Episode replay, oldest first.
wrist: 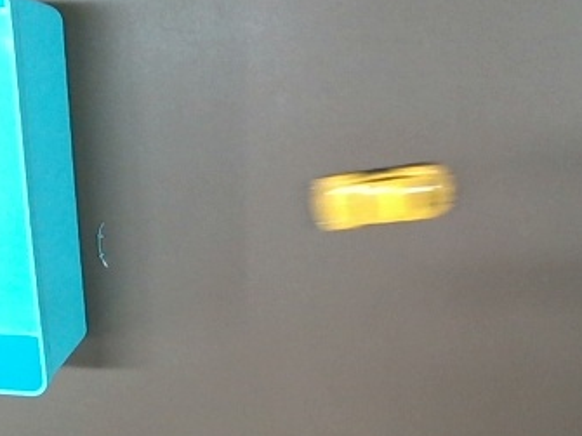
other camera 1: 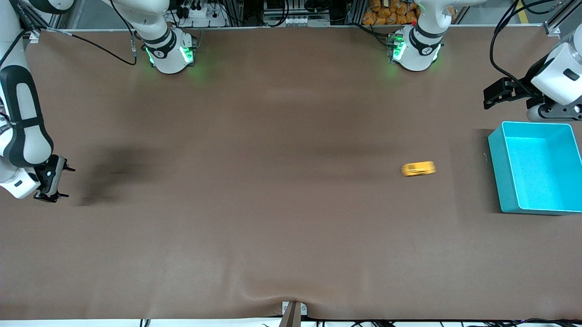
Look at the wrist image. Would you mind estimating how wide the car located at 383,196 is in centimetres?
4.8

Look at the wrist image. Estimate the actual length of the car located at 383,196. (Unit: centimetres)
12.9

